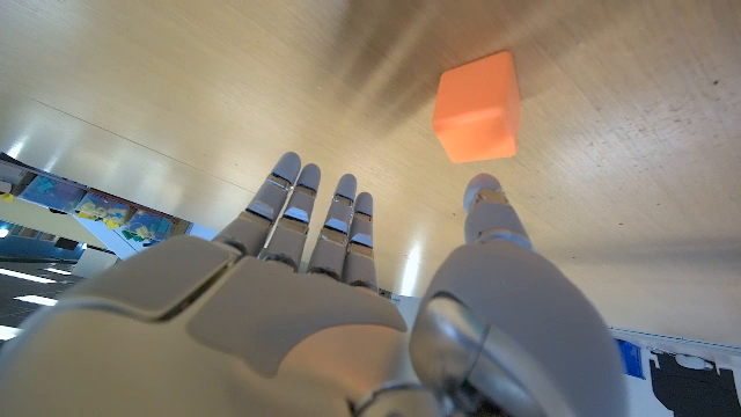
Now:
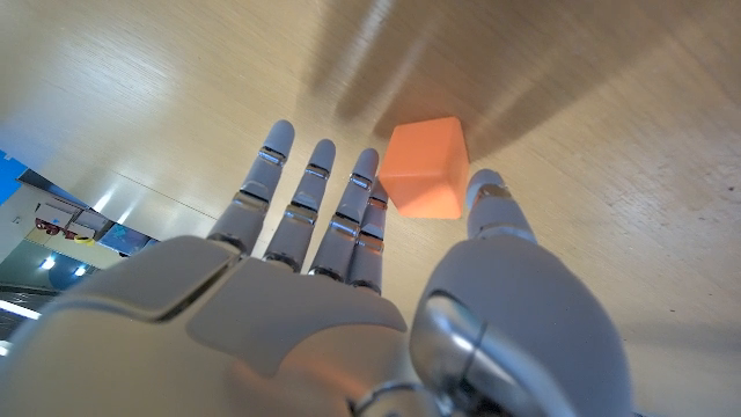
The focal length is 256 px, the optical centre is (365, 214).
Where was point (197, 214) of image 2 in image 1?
[149, 155]
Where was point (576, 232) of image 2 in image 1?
[560, 151]
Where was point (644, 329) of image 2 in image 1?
[595, 249]
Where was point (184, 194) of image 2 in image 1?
[130, 127]
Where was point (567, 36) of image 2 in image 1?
out of view
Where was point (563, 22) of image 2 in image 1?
out of view
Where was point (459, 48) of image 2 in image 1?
out of view
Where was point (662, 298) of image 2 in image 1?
[619, 216]
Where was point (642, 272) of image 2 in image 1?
[608, 191]
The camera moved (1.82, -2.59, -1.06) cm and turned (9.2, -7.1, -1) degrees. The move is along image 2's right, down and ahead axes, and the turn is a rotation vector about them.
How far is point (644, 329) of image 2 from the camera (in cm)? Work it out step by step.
Same point in image 1: (595, 249)
Lens distortion: small, but non-square pixels can throw off triangulation
Depth by eye: about 31.0 cm
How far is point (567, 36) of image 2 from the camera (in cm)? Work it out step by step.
Same point in image 1: out of view, so can't triangulate
Depth by eye: about 11.2 cm
